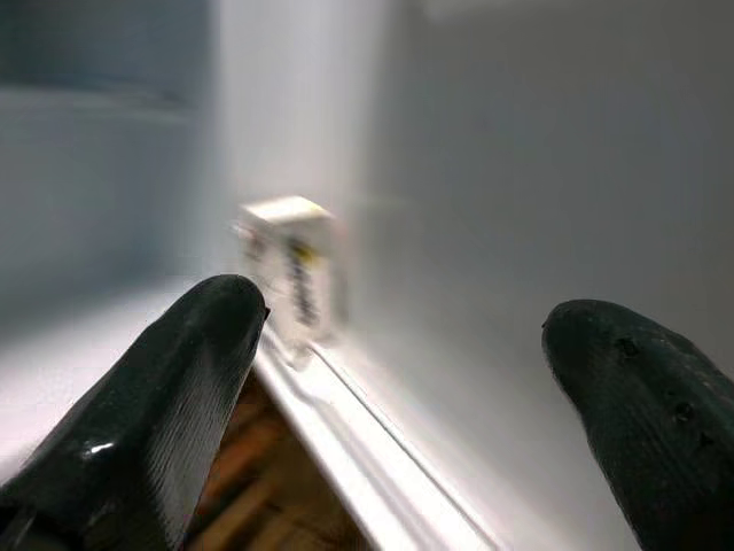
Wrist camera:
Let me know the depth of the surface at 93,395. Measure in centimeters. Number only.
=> 6.2
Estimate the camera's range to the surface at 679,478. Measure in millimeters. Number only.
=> 65
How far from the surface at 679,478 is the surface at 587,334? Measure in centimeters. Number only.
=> 2.7
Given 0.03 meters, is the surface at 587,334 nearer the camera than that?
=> no
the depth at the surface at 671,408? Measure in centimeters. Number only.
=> 6.6
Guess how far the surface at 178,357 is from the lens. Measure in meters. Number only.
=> 0.067
